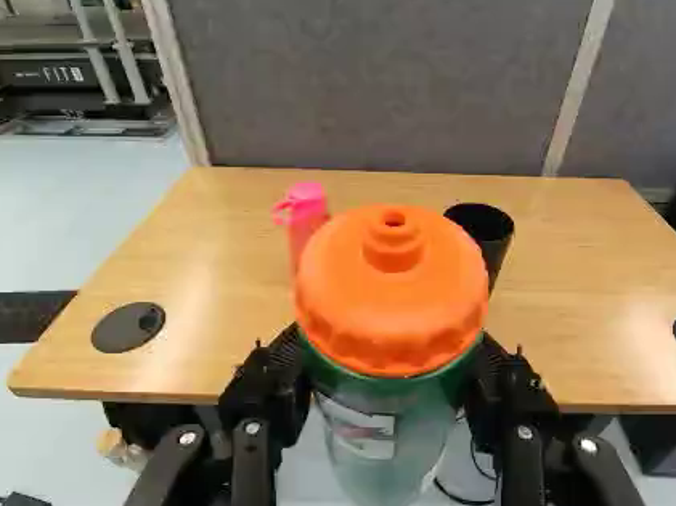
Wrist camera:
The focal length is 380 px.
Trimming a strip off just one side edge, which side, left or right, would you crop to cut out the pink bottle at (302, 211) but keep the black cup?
left
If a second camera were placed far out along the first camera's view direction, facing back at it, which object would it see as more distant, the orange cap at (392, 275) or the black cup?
the orange cap
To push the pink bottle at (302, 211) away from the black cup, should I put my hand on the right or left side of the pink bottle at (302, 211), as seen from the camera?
right
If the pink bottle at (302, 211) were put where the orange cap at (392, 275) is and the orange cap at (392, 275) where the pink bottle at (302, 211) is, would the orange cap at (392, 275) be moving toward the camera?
no
